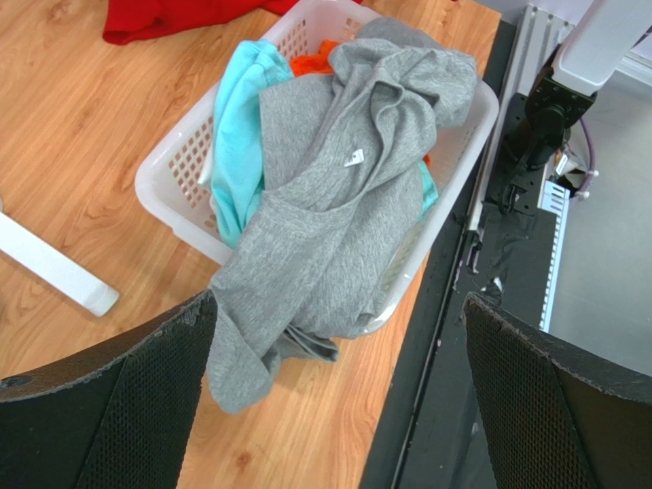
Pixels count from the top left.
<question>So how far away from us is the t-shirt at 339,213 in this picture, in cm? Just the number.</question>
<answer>35.5</answer>
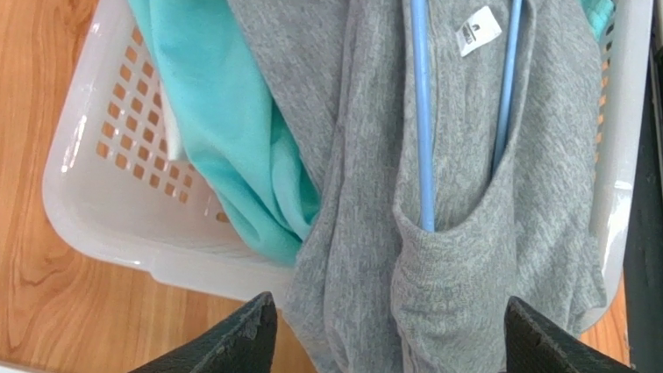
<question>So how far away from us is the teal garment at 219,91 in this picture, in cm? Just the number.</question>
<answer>28.1</answer>
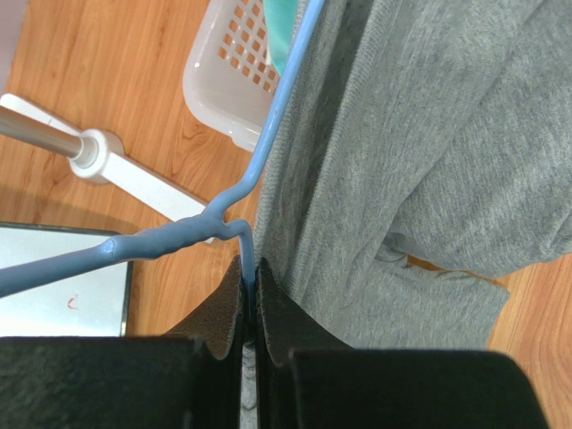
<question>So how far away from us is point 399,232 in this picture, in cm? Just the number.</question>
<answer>20.2</answer>
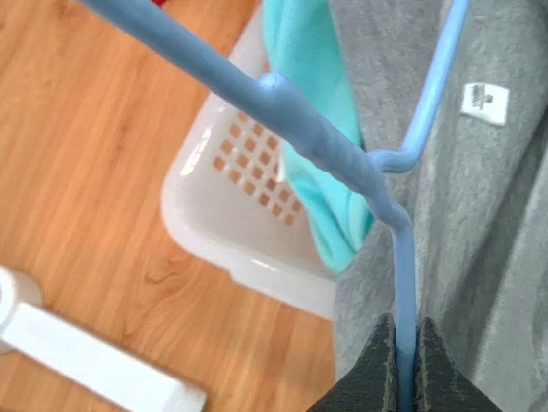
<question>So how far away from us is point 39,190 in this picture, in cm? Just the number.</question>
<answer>54.0</answer>
